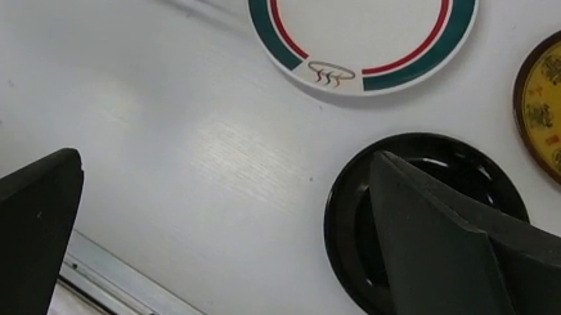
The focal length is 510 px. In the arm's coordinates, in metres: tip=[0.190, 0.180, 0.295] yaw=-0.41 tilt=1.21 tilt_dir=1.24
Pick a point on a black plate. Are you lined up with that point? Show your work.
Black plate: at (350, 235)
Where the gripper would land if it went straight down: (307, 230)
Error right in the image ≈ 0.034 m
Error up in the image ≈ -0.006 m
Image right, in the arm's axes = (cos(yaw), sin(yaw)) = (cos(-0.41), sin(-0.41)) = (0.917, -0.399)
Image up, in the arm's axes = (-sin(yaw), cos(yaw)) = (0.399, 0.917)
Move = error right × image right + error up × image up = 0.034 × (0.917, -0.399) + (-0.006) × (0.399, 0.917) = (0.029, -0.019) m
Goal = tip + move = (0.190, 0.180) + (0.029, -0.019) = (0.219, 0.161) m
Length of the move = √(0.029² + (-0.019)²) = 0.035 m
Lined up (within 0.02 m)? 0.035 ≥ 0.02, so no
